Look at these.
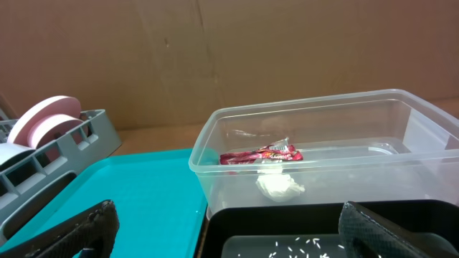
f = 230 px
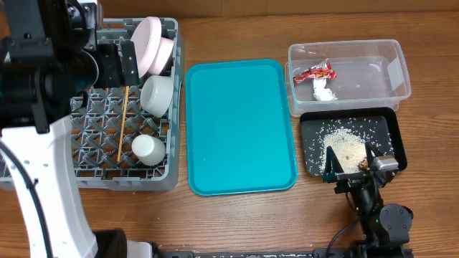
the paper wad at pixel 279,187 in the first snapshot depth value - 27 cm.
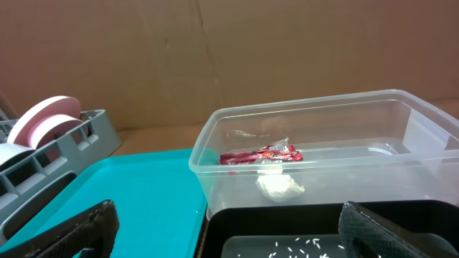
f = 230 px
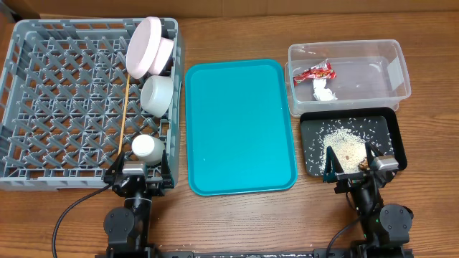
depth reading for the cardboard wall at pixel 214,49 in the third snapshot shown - 56 cm.
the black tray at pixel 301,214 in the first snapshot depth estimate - 28 cm.
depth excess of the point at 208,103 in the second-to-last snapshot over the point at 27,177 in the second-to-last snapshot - 22 cm.
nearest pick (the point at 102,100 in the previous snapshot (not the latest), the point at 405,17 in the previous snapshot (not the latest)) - The point at 405,17 in the previous snapshot (not the latest).
